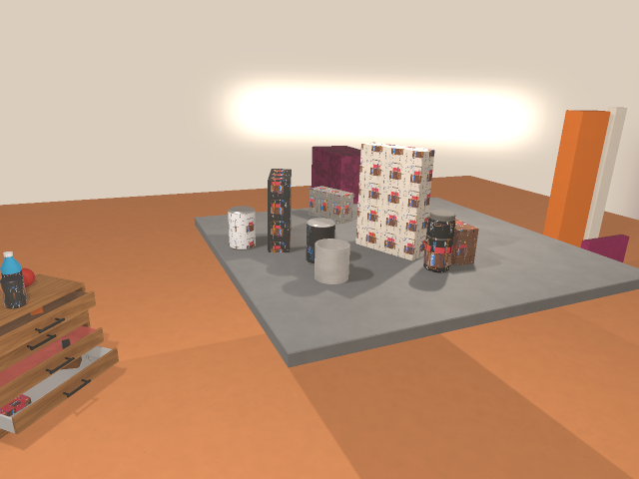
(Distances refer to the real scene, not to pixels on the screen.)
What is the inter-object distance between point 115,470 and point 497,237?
4.885 feet

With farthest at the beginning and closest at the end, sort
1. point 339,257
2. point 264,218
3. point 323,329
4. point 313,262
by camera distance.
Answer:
point 264,218, point 313,262, point 339,257, point 323,329

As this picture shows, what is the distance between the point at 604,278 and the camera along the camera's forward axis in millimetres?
1184

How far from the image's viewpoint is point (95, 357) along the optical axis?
6.740ft

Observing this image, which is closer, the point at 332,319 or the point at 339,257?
the point at 332,319

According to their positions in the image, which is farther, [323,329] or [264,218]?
[264,218]

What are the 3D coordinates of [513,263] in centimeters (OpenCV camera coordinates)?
(52.3, 6.6, 126.7)

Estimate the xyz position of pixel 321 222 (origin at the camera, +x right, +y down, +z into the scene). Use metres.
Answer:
(0.006, -0.045, 1.205)

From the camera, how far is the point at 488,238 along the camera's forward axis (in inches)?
58.34

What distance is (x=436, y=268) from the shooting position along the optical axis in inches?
46.58

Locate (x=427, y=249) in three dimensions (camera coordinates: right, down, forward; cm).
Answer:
(27.3, 2.6, 118.8)

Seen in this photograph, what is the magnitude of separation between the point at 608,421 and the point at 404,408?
81.7 centimetres

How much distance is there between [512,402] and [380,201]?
124.9 cm

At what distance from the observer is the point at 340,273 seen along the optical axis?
43.36 inches

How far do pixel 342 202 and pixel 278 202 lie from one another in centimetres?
36.2

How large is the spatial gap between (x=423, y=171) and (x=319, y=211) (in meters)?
0.517

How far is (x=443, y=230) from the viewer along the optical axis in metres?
1.150

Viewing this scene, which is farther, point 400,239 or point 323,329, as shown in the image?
point 400,239

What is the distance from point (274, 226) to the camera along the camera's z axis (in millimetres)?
1275

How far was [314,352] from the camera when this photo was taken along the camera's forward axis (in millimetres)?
839

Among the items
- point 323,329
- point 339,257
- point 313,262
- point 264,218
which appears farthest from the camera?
point 264,218

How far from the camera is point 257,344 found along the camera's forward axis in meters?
2.382

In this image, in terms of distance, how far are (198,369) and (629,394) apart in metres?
1.929
